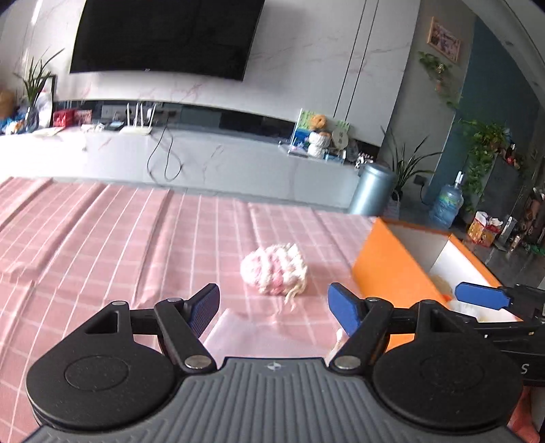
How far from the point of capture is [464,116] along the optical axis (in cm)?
178.9

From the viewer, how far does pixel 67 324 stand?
20.9 centimetres

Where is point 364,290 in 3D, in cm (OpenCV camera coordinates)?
(14.9, 10.3, 39.1)

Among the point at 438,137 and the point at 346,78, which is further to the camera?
the point at 438,137

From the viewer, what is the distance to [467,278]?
1.227 ft

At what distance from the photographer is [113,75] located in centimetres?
119.5

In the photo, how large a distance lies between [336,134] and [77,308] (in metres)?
1.76

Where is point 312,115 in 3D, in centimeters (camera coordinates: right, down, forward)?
(26.6, -77.2, 160.8)

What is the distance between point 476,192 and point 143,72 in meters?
3.10

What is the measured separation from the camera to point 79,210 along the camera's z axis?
15.26 inches

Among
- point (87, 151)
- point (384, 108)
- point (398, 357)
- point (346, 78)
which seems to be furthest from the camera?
point (384, 108)

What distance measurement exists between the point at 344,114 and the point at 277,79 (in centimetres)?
54.8

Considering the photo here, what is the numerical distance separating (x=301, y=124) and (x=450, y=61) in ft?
5.31

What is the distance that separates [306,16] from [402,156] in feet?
4.51

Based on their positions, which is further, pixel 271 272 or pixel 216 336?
pixel 271 272

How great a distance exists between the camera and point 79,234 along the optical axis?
0.34 m

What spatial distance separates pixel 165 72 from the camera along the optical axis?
1288mm

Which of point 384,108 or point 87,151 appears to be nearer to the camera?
point 87,151

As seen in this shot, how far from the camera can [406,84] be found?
1607mm

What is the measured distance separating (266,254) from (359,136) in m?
1.72

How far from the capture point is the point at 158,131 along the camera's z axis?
136.3 centimetres

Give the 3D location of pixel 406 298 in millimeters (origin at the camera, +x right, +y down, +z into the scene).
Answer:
(173, 91, 291)

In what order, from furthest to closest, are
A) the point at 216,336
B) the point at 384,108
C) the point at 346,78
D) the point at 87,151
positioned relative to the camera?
the point at 384,108, the point at 346,78, the point at 87,151, the point at 216,336
